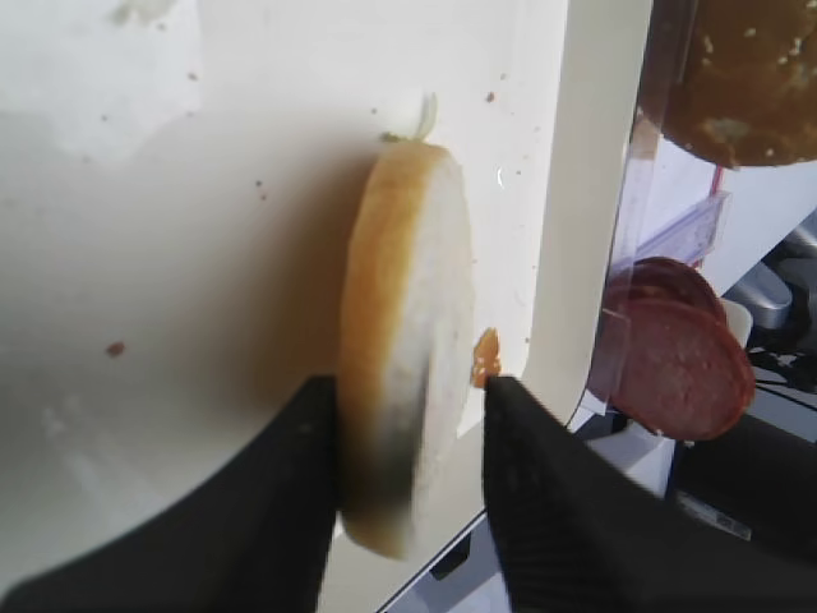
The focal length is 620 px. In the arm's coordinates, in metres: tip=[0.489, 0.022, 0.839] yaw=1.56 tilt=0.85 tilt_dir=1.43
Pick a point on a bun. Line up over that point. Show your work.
Bun: pixel (401, 344)
Going straight down, the gripper lands at: (257, 333)
Gap right in the image ≈ -0.005 m (measured in the arm's xy plane; from this camera angle, the point appears right of the landing spot)
Gap up in the image ≈ 0.020 m
Image right, in the arm's axes = (cos(yaw), sin(yaw)) = (cos(1.56), sin(1.56)) = (0.011, 1.000)
Image up, in the arm's axes = (-sin(yaw), cos(yaw)) = (-1.000, 0.011)
Move = gap right · image right + gap up · image up = -0.005 · (0.011, 1.000) + 0.020 · (-1.000, 0.011) = (-0.020, -0.005) m
Goal = tip + move = (0.489, 0.022) + (-0.020, -0.005) = (0.469, 0.017) m
Distance to move = √((-0.020)² + (-0.005)²) = 0.021 m
Lined up before the move (within 0.02 m)? 0.021 ≥ 0.02, so no
